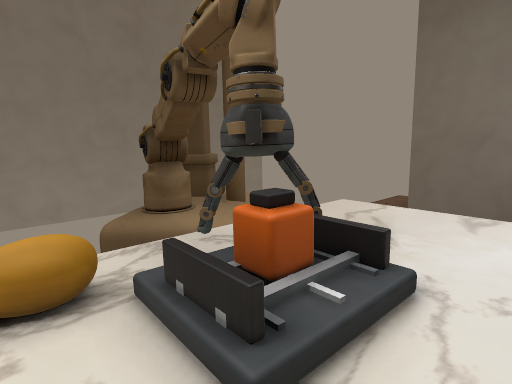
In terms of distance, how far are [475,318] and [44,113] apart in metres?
5.354

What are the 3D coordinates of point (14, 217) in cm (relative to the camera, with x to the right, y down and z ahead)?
(-337.4, 35.6, 424.7)

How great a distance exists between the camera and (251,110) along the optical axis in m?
0.278

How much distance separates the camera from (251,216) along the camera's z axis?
0.748 feet

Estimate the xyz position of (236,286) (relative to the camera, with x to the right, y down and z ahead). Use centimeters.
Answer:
(-1.0, 5.0, 16.2)

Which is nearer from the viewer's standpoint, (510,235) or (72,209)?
(510,235)

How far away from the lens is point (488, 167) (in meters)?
3.808

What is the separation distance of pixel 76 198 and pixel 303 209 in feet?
17.389

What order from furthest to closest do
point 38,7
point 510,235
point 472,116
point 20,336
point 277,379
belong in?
point 38,7
point 472,116
point 510,235
point 20,336
point 277,379

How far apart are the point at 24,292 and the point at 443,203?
4.894m

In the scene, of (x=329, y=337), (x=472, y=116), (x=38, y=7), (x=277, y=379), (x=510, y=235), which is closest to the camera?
(x=277, y=379)

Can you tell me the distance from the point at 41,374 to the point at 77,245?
9.9 cm

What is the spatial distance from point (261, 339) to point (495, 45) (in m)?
4.838

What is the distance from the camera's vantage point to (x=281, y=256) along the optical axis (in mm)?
221

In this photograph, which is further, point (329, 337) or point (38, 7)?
point (38, 7)

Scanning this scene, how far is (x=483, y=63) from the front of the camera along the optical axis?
3.727 metres

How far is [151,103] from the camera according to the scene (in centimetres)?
532.3

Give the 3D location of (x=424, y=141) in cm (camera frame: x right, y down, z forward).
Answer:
(240.4, -72.0, 433.7)

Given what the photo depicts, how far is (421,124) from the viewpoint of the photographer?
4341mm

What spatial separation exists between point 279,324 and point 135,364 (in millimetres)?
88

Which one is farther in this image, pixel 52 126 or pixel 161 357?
pixel 52 126

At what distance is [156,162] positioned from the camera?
25.94 inches

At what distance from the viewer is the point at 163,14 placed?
17.392 ft
